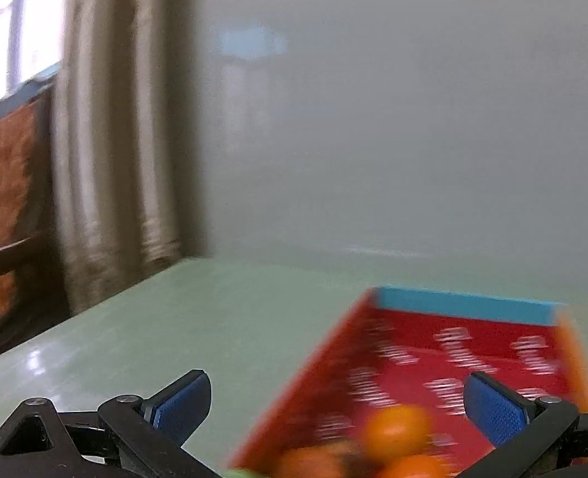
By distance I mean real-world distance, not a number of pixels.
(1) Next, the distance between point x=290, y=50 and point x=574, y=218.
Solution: The actual distance between point x=290, y=50 and point x=574, y=218 is close to 459 millimetres.
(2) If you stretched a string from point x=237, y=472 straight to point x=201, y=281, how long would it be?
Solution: The 3D distance between point x=237, y=472 and point x=201, y=281 comes to 414 millimetres.
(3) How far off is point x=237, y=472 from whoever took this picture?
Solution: Point x=237, y=472 lies at roughly 143 millimetres from the camera.
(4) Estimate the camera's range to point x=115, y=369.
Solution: From where the picture was taken, point x=115, y=369 is about 323 millimetres away.
